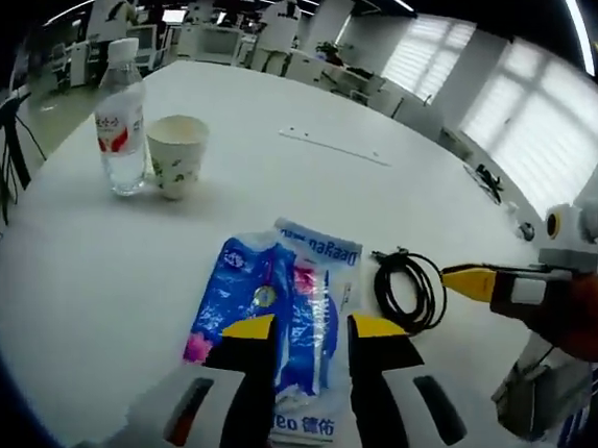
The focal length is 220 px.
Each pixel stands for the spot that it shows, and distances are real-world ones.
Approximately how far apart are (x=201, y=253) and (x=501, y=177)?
272.2 centimetres

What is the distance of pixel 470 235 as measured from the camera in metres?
0.460

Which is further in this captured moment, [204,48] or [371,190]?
[204,48]

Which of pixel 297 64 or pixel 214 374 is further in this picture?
pixel 297 64

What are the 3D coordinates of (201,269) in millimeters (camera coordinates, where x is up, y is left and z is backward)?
(-44, 94, -197)

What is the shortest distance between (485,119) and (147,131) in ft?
10.144

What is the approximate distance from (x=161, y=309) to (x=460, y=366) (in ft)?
1.219

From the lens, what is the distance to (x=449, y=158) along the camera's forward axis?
1022mm

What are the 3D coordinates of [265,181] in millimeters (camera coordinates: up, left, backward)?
(60, 48, -311)

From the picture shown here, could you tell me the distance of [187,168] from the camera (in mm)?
206

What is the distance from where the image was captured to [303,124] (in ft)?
1.642

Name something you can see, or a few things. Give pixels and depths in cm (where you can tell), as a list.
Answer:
- coiled black cable (410, 289)
- clear water bottle (121, 117)
- paper cup (176, 153): 18.4 cm
- white table (286, 191): 31.4 cm
- thin strip (333, 147): 47.0 cm

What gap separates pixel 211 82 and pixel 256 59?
88.52 inches

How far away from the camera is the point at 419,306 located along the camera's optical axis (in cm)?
24.4

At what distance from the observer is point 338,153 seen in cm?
45.7

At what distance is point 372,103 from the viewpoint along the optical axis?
2.726 m

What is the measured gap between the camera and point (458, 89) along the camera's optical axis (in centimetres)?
202.8

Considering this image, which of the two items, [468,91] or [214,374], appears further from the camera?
[468,91]
